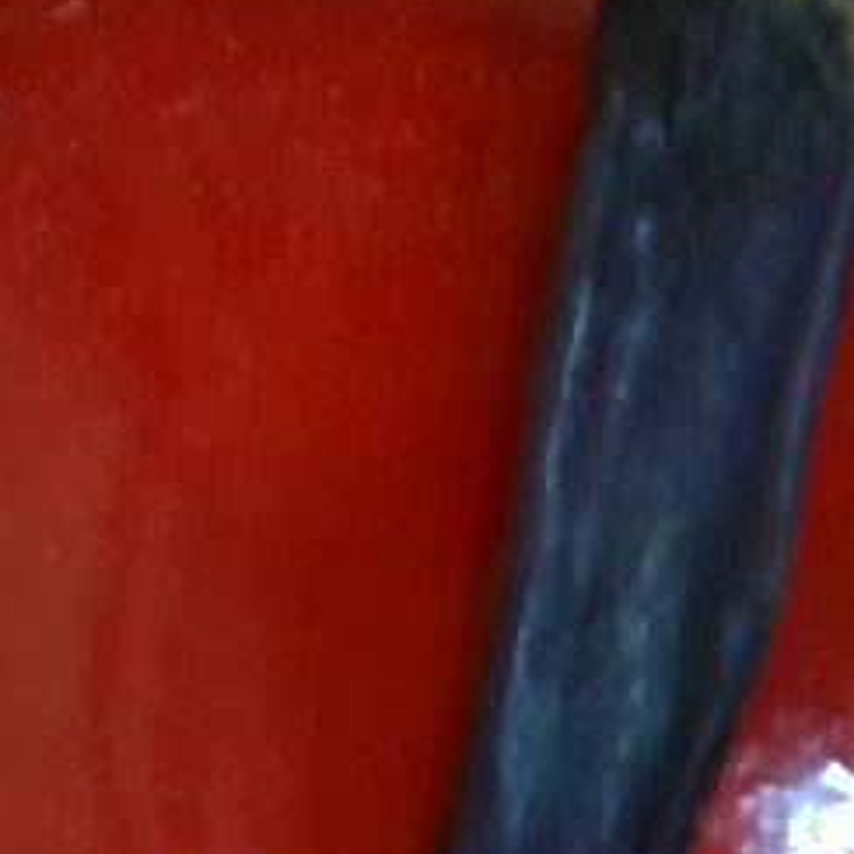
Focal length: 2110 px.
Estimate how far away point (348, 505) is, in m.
0.292
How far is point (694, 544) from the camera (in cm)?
25.3
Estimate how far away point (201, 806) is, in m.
0.285
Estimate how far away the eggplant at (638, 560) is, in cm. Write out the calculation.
True size ~ 3.3 cm
Endpoints: (513, 532), (783, 594)
Size in the image = sqrt((783 - 513)**2 + (594 - 532)**2) = 277 px
Distance from the camera = focal length * true size / size in the image = 2110 * 3.3 / 277 = 25.1 cm
